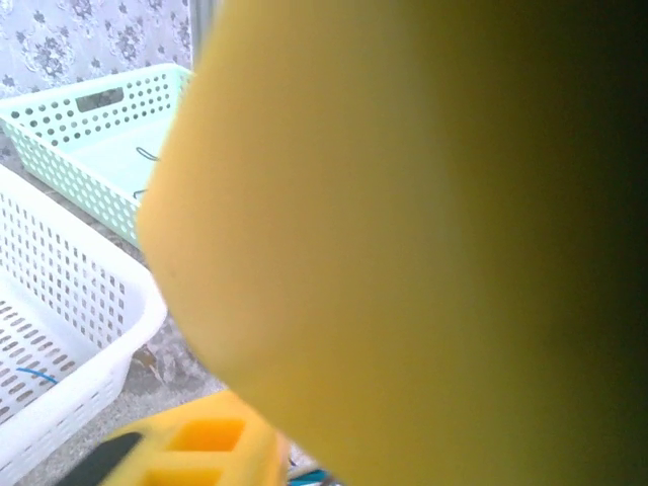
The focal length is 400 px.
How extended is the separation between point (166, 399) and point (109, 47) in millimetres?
519

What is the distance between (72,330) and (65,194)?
0.199m

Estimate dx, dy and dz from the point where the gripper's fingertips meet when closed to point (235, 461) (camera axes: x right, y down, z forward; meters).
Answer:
(-0.015, -0.003, -0.035)

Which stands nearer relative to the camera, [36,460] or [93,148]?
[36,460]

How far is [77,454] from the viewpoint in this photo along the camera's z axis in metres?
0.272

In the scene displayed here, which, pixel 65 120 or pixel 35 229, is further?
pixel 65 120

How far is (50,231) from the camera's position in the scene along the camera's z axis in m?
0.299

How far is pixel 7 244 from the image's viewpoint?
1.104 ft

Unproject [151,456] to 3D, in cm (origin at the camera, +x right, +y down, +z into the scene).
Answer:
(-2.6, 3.1, 5.8)

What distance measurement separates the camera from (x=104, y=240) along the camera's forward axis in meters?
0.279

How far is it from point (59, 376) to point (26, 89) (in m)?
0.403

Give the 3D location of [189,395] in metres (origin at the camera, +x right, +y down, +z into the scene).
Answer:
(-0.111, 0.121, 0.316)

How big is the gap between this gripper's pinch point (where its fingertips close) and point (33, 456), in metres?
0.257

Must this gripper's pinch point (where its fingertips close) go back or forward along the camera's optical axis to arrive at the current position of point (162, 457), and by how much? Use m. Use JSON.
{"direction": "back", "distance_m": 0.035}

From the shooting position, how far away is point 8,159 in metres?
0.497

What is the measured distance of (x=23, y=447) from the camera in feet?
0.599

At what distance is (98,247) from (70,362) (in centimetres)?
10.9

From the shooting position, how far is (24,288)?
1.125ft

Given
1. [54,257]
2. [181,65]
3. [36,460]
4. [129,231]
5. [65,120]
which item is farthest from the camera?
[181,65]

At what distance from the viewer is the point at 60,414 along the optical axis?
0.194m

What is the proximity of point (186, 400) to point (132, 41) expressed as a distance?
0.547 metres

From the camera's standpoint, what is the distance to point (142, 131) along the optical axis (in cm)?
58.4

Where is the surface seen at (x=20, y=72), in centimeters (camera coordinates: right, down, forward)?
(-38.4, -21.4, 49.0)

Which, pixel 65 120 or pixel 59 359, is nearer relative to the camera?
pixel 59 359

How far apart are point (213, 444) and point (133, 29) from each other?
68.5cm

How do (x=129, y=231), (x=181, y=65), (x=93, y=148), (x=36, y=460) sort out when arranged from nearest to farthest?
1. (x=36, y=460)
2. (x=129, y=231)
3. (x=93, y=148)
4. (x=181, y=65)

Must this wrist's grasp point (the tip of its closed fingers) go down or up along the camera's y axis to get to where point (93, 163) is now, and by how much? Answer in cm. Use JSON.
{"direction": "up", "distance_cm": 13.8}
